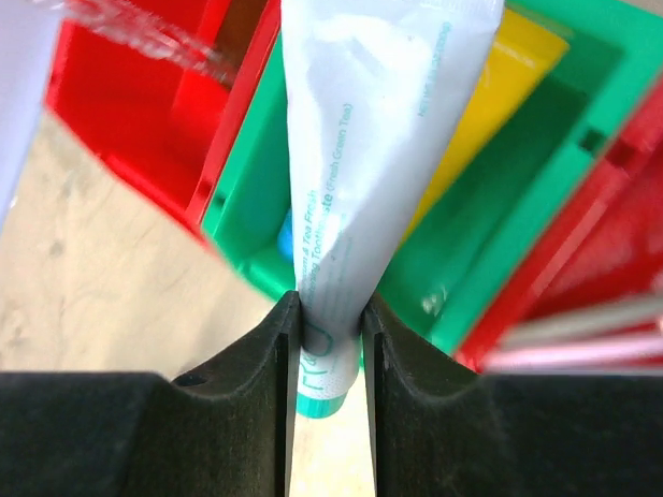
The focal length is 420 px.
- depth to the spot at (19, 406): 3.3 cm.
- Euclidean distance the spot at (81, 289) to the spot at (323, 22): 36.1 cm.
- d_depth(the spot at (647, 38), the spot at (323, 22)): 2.8 cm.
- distance the spot at (403, 360) to the spot at (81, 49): 23.4 cm.
- 3D distance between the spot at (19, 406) and the spot at (647, 38): 15.7 cm.
- depth difference (the spot at (19, 26) farther than the spot at (81, 49)): 9.4 cm.
- farther item, the spot at (81, 289) vs the spot at (403, 360): The spot at (81, 289).
